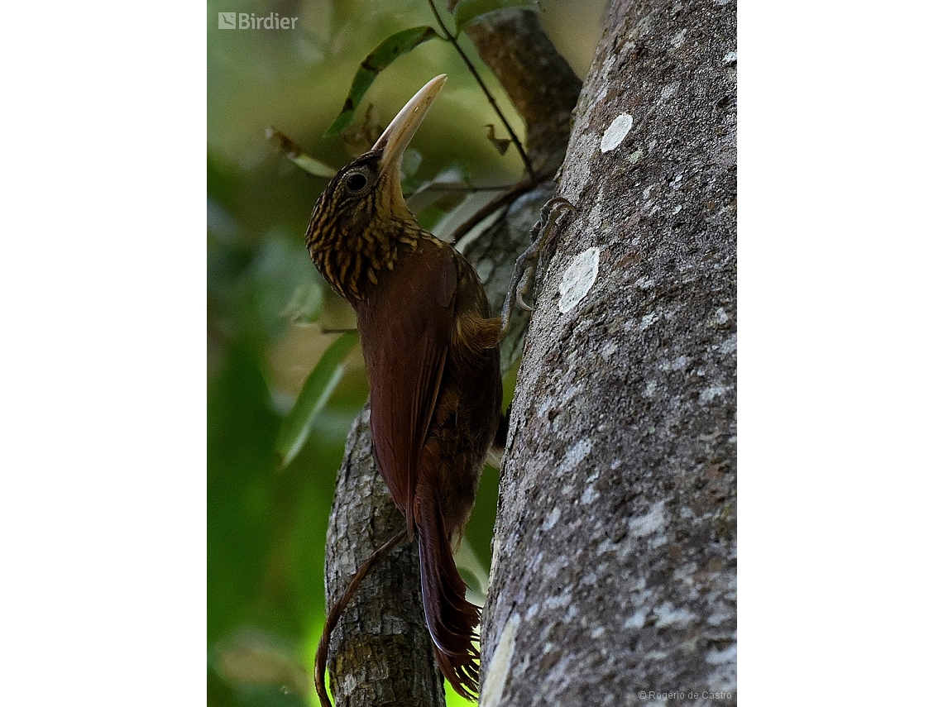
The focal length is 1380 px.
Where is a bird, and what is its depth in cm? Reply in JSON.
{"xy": [418, 365], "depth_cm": 48.8}
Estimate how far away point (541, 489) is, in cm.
39.0
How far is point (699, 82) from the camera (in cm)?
43.9
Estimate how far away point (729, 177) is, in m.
0.42
